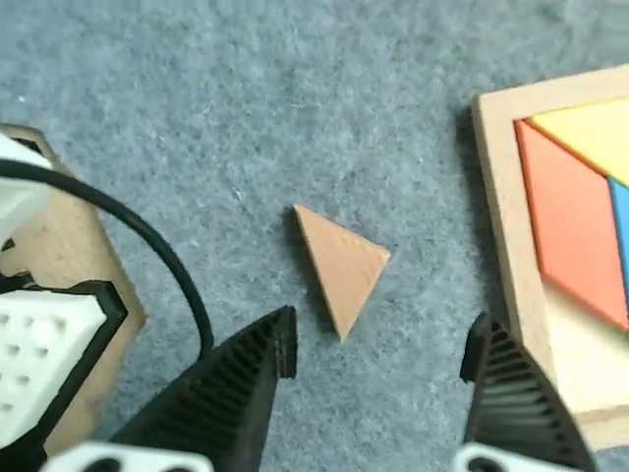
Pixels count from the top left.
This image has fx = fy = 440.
> What is the distance between the camera and the spot at [218, 424]?
[a] 1 in [b] 3 in [c] 2 in
[b] 3 in
> What's the depth of the spot at [152, 345] in this frame?
[a] 9 in [b] 6 in
[b] 6 in
> Looking at this photo, what's the depth of the wooden base plate @ [69, 266]?
[a] 4 in [b] 6 in
[b] 6 in
> Estimate depth: the small tan triangle @ [341, 266].
[a] 9 in [b] 6 in
[b] 6 in
